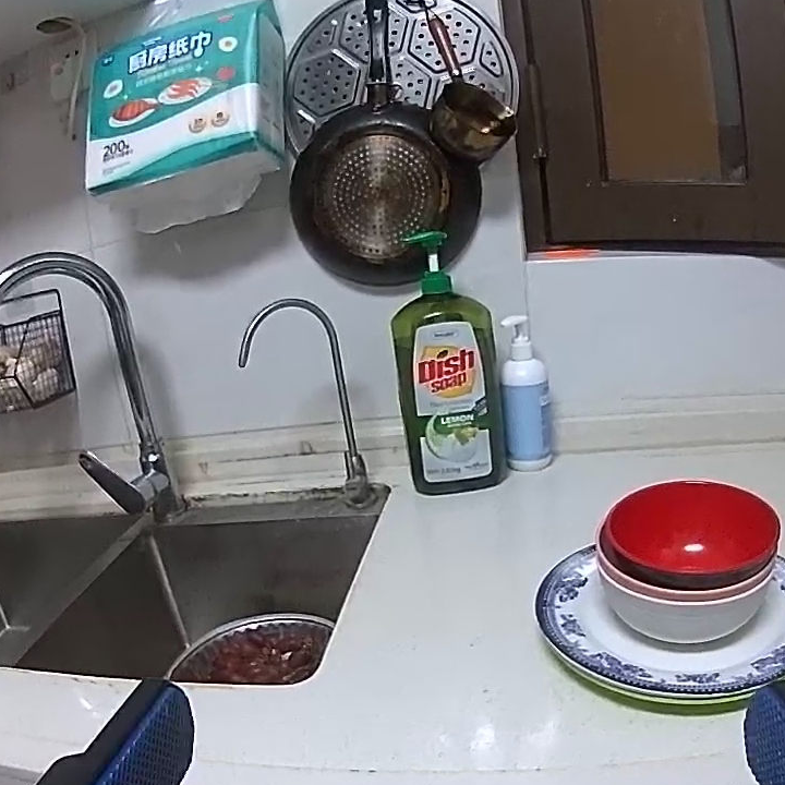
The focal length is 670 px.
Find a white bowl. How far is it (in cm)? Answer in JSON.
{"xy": [673, 620], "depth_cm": 40.9}
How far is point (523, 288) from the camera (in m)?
0.785
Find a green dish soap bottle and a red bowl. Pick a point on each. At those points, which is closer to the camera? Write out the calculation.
Green dish soap bottle: pixel (443, 335), depth: about 69.1 cm
Red bowl: pixel (673, 532), depth: about 47.8 cm
Comparison: 47.8 < 69.1
Closer to the camera: red bowl
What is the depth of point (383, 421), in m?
0.858
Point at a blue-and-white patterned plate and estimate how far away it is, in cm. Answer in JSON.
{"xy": [709, 675], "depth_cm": 39.6}
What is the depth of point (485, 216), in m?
0.751
